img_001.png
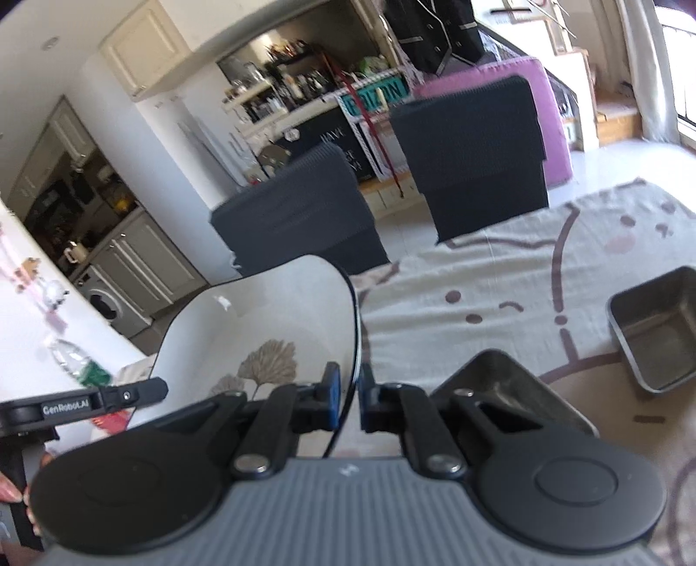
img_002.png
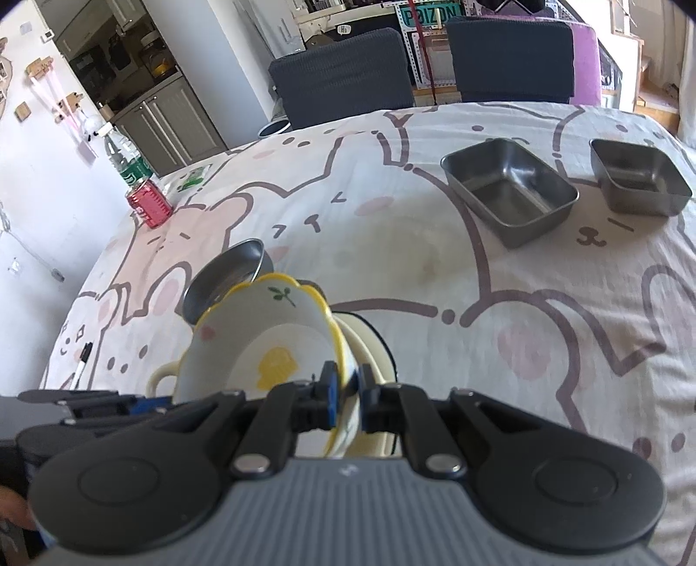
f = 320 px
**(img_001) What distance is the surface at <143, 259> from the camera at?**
2.171 metres.

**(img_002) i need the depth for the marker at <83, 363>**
0.401 metres.

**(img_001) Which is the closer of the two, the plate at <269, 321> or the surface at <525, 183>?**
The plate at <269, 321>.

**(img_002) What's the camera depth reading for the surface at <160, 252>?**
0.489 metres.

